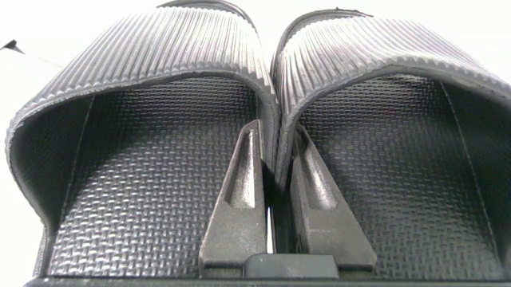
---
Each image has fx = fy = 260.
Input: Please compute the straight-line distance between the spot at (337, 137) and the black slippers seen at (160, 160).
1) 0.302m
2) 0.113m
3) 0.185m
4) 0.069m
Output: 2
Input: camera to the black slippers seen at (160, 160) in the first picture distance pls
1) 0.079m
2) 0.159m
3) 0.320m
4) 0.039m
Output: 2
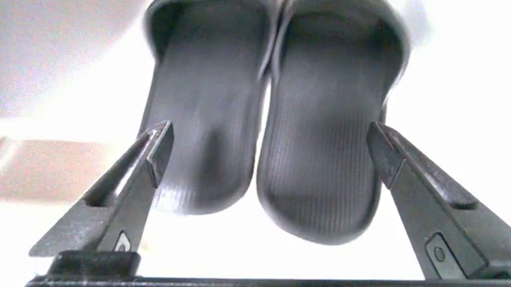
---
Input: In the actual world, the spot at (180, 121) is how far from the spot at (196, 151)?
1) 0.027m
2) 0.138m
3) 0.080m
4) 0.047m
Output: 1
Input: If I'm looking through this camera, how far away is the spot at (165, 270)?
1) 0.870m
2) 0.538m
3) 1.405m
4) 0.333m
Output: 4
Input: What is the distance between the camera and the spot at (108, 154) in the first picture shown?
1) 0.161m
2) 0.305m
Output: 1
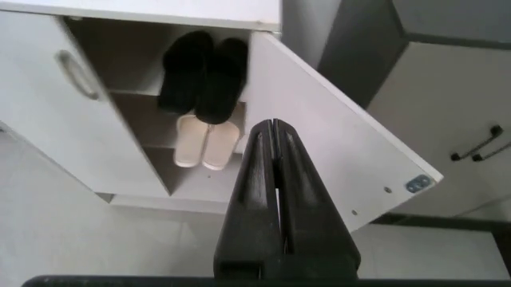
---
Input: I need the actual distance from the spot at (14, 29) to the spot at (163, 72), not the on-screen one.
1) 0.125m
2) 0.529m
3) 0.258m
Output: 3
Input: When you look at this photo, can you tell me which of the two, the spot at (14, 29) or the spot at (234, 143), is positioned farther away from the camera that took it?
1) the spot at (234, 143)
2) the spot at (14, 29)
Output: 1
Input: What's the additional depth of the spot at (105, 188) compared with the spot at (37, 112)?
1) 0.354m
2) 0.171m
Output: 1
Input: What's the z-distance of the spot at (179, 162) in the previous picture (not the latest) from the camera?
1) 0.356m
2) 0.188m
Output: 2
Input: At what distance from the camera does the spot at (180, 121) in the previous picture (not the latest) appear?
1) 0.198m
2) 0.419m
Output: 1
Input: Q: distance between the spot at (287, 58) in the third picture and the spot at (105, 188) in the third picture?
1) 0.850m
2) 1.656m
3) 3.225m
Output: 1
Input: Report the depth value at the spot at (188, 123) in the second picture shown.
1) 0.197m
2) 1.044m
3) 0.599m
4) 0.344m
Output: 1
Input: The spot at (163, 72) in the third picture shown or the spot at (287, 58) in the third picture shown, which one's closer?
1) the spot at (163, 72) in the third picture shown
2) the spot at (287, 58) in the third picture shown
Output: 2
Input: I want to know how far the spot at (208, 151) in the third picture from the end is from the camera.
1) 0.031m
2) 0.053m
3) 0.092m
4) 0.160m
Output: 4
